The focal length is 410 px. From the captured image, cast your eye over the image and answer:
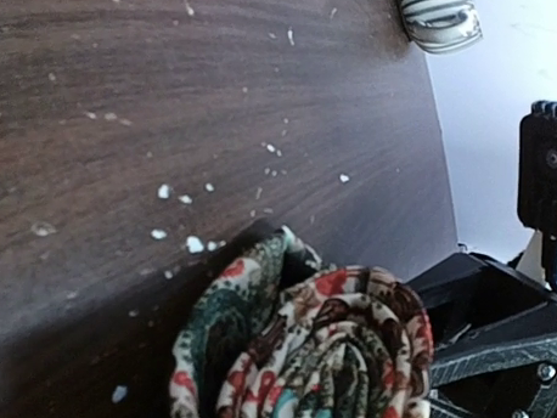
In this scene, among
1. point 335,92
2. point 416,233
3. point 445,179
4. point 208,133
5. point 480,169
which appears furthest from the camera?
point 480,169

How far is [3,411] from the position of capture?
51 mm

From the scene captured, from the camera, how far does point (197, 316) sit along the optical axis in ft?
0.279

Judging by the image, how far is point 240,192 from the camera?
118mm

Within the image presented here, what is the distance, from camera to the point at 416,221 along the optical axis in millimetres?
303

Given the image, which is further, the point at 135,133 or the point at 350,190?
the point at 350,190

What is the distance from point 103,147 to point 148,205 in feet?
0.055

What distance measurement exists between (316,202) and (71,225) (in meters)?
0.104

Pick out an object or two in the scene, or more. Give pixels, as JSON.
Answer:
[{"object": "tie", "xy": [303, 395]}]

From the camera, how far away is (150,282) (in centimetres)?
8.5

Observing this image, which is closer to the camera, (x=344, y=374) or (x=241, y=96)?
(x=344, y=374)

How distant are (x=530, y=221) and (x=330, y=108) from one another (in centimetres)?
10.3

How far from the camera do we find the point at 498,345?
0.111 metres

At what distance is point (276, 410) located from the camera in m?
0.076

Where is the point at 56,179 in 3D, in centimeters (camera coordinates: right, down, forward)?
(-4.1, -0.6, 6.9)

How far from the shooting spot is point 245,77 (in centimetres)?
12.7

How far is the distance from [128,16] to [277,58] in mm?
70

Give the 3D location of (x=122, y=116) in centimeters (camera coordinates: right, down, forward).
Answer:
(-3.4, -2.1, 8.4)
